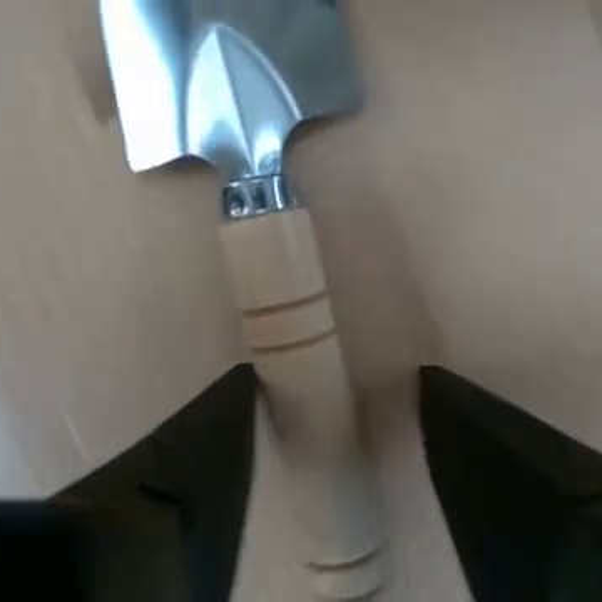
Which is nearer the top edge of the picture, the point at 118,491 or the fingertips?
The fingertips are nearer the top of the picture than the point at 118,491.
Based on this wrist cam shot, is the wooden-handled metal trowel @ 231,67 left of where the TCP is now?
yep
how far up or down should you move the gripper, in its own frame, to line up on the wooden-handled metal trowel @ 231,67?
Shift 0.060 m up.
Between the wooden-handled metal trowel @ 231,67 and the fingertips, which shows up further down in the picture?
In the picture, the fingertips appear further down.
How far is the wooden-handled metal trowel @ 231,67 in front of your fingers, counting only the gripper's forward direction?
The wooden-handled metal trowel @ 231,67: 0.006 m.
